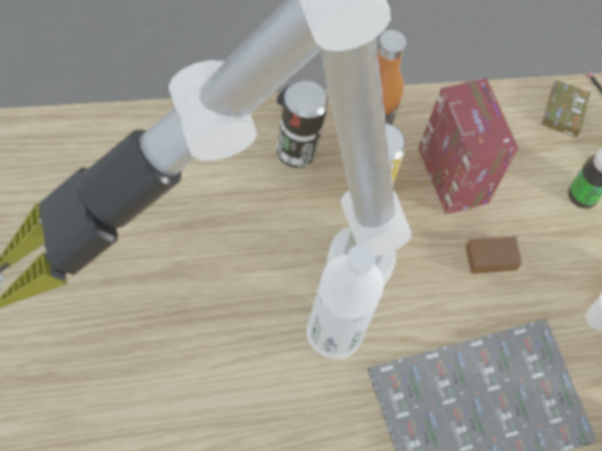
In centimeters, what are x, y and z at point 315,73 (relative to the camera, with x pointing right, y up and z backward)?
(3.1, 32.7, -252.7)

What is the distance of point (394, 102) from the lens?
141.6 cm

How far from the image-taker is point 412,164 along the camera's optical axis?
154.2 cm

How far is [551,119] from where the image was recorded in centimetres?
157.3

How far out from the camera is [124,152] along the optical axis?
1089 mm

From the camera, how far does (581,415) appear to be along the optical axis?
1.397m

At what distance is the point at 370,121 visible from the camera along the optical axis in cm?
108.2

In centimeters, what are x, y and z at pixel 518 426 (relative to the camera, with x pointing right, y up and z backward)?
(25.9, -24.1, -138.2)

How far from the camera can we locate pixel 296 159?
1.497 m

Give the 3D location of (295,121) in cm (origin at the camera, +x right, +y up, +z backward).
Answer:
(-0.6, 12.6, -142.0)

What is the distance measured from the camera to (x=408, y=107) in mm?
1581

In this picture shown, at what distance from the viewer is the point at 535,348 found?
1.429 metres

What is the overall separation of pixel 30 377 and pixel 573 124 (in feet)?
2.536
